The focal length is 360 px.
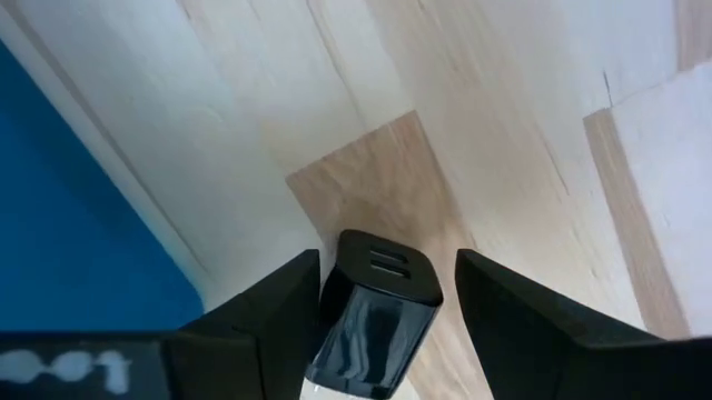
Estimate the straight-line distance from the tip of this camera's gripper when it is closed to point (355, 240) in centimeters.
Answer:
1.4

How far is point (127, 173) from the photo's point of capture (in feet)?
0.382

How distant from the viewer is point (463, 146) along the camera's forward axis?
11.0 centimetres

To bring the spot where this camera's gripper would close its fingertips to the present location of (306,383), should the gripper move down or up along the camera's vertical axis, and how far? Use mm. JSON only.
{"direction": "down", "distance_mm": 55}

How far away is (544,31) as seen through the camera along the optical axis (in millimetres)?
98

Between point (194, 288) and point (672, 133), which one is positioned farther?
point (194, 288)

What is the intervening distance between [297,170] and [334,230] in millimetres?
24

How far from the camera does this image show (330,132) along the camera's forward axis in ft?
0.361

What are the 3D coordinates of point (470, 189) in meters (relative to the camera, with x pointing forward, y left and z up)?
(0.115, -0.035, 0.004)

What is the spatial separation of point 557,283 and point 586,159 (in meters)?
0.045

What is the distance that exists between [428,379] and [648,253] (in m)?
0.092

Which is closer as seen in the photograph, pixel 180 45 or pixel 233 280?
pixel 180 45

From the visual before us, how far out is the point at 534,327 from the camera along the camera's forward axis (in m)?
0.068

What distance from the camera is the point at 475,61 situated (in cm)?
10.1

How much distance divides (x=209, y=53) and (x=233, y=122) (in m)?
0.020

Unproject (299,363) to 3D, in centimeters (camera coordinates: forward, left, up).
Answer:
(8.1, 1.3, -3.6)

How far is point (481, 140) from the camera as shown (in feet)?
0.359

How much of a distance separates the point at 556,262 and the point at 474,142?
0.175 feet

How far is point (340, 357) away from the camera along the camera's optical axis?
0.325ft

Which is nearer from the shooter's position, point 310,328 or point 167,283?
point 310,328

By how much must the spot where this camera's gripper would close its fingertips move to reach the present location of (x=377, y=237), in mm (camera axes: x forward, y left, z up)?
(9, 4, 8)

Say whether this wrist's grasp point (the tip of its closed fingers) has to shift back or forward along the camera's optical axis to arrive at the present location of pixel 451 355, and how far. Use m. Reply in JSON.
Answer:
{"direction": "forward", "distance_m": 0.030}

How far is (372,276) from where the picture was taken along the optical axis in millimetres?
99

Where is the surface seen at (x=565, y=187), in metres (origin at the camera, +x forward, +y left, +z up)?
(0.114, -0.066, 0.005)

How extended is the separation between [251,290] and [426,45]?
3.11 inches
